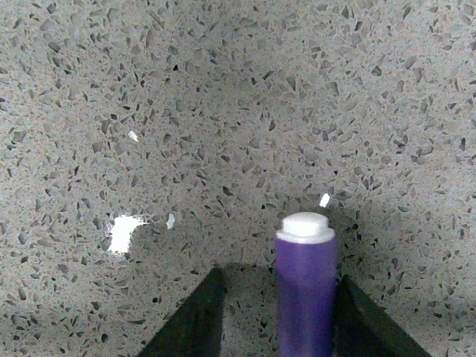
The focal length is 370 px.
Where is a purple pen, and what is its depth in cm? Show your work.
Pixel: (305, 241)
Opposite edges: (278, 317), (333, 317)
Apparent span = 333 − 278 = 55 px
Actual span ≈ 1.4 cm
Distance from the camera = focal length × actual span / apparent span = 370 × 1.4 / 55 = 9.4 cm
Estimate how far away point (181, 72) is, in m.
0.096
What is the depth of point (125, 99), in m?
0.096
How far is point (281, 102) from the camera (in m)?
0.098
